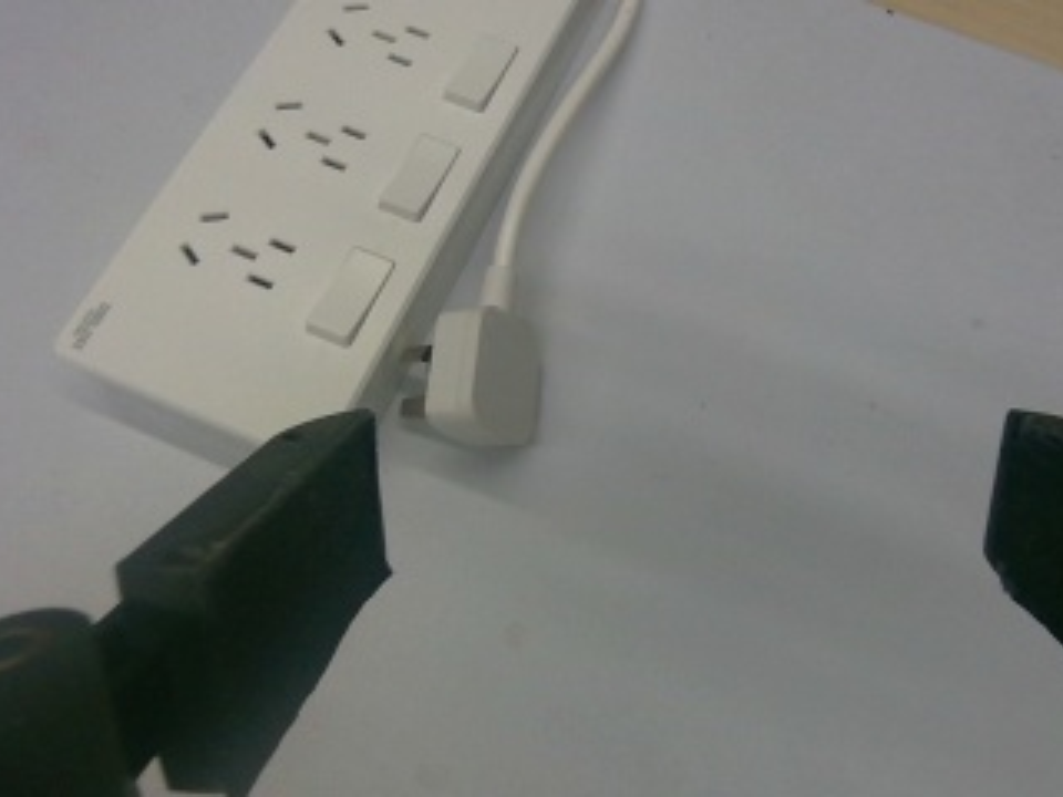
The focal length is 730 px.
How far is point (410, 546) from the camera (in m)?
0.214
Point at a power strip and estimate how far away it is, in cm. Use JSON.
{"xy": [257, 307], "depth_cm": 20.8}
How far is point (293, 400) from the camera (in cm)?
20.0
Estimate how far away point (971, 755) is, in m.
0.206
